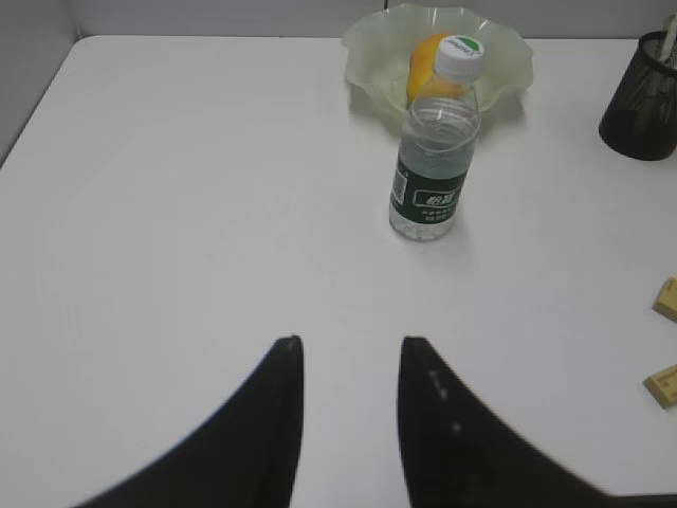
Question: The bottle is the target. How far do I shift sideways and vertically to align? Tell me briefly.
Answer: Just 6.8 cm to the right and 1.3 cm up.

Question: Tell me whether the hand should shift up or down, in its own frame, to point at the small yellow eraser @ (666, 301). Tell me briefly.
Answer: You'd move down.

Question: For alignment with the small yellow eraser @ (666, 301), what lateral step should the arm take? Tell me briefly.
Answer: About 24.9 cm to the right.

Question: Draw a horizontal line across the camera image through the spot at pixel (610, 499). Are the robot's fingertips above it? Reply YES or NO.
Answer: YES.

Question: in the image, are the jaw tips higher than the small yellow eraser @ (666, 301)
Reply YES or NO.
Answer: NO.

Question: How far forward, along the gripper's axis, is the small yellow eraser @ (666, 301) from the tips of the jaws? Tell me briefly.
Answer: 26.2 cm or so.

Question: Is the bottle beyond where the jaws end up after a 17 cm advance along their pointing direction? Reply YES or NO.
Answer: YES.

